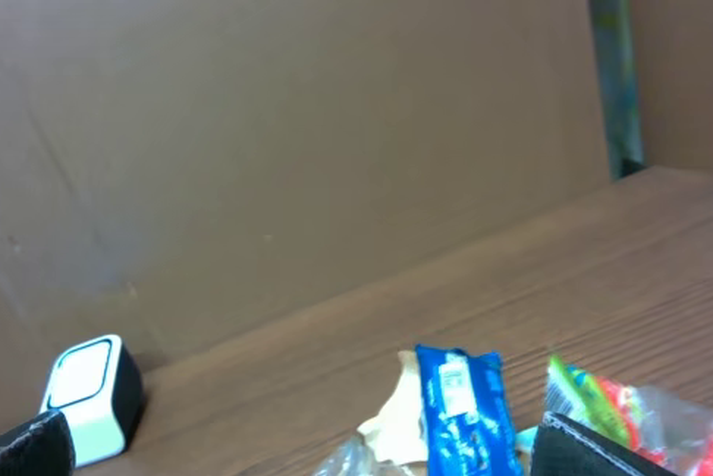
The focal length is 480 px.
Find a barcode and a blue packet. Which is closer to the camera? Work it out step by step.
Barcode: pixel (458, 397), depth ≈ 28.8 cm
Blue packet: pixel (474, 470), depth ≈ 25.7 cm
Comparison: 25.7 < 28.8
Closer to the camera: blue packet
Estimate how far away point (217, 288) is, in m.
0.646
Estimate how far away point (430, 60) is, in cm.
58.7
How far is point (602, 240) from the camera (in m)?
0.537
